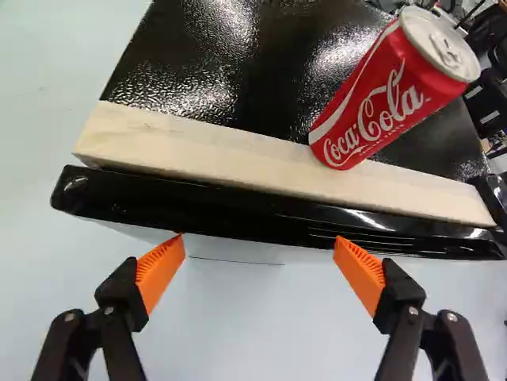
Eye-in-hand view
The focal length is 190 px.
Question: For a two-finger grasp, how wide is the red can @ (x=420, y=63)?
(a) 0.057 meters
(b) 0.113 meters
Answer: (a)

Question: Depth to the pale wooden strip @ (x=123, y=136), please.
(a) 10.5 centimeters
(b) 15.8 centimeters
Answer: (b)

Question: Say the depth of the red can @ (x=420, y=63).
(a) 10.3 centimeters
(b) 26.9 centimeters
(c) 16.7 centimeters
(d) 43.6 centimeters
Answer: (a)

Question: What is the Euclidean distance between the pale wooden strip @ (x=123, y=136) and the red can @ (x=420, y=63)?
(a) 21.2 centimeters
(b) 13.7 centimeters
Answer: (a)

